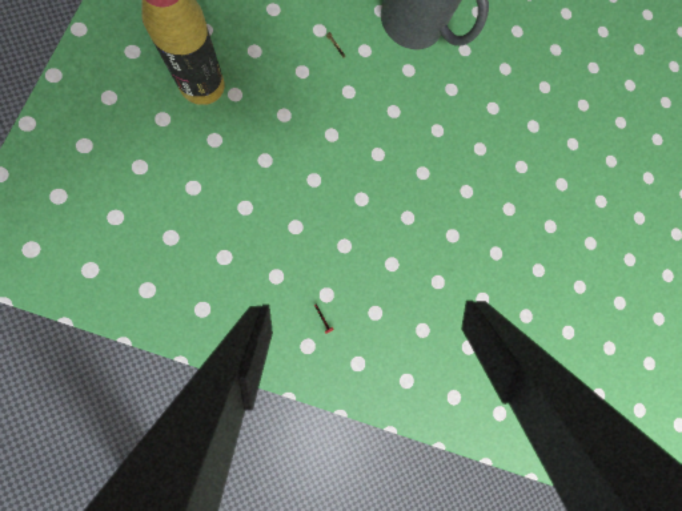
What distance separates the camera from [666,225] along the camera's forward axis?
0.425 meters

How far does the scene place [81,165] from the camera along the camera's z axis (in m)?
0.333

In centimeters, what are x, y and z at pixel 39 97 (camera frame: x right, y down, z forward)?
(-29.4, -15.4, 33.4)

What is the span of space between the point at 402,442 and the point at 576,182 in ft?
2.740

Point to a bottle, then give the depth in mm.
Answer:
[185, 47], 275 mm

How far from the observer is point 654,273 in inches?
16.33

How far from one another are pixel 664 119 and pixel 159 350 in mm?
655

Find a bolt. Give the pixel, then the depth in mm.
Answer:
[324,321], 345 mm

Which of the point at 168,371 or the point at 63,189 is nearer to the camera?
the point at 63,189

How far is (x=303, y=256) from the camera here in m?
0.355

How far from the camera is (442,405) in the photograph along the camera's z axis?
14.18 inches

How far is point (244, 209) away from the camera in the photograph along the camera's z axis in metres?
0.352

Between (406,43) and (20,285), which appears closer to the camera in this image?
(20,285)

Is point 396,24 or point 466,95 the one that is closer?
point 396,24

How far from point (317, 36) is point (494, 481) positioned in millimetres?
1184

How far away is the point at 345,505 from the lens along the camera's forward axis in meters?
0.928

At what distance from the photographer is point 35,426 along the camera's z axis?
2.764ft

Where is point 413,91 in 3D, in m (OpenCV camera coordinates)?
(0.083, -0.189, 0.394)

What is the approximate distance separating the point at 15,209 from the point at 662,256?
705 mm
